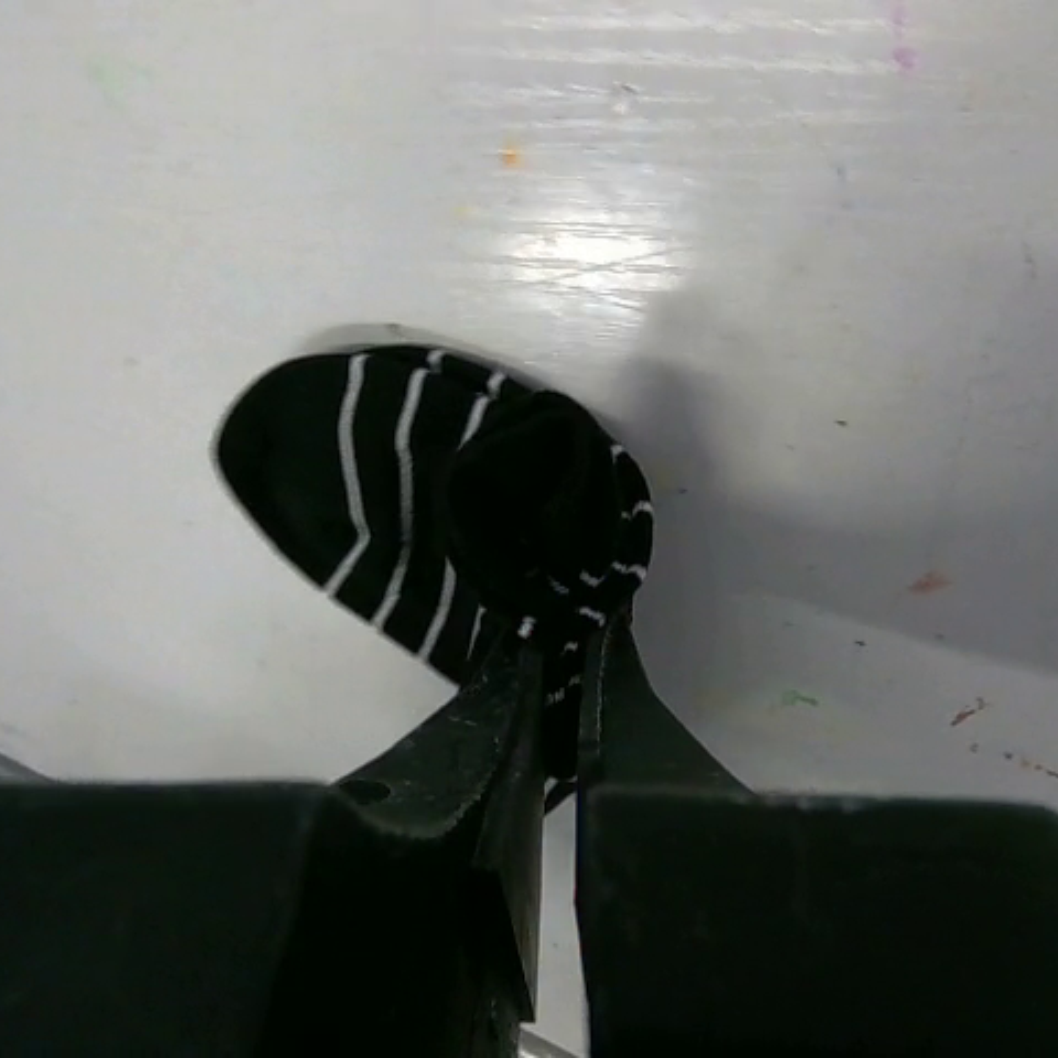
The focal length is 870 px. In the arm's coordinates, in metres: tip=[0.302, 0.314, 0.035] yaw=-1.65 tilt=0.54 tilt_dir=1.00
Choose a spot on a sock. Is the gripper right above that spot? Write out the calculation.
Sock: pixel (461, 505)
Where the gripper would land: (631, 562)
Gap right in the picture ≈ -0.018 m
Gap up in the picture ≈ 0.023 m
Picture right, in the arm's axes = (cos(yaw), sin(yaw)) = (cos(-1.65), sin(-1.65)) = (-0.079, -0.997)
Picture up, in the arm's axes = (-sin(yaw), cos(yaw)) = (0.997, -0.079)
Move = gap right × picture right + gap up × picture up = -0.018 × (-0.079, -0.997) + 0.023 × (0.997, -0.079) = (0.024, 0.016) m
New position = tip + move = (0.302, 0.314) + (0.024, 0.016) = (0.326, 0.330) m
Length of the move = √(0.024² + 0.016²) = 0.029 m
Lined up (within 0.02 m)? 0.029 ≥ 0.02, so no
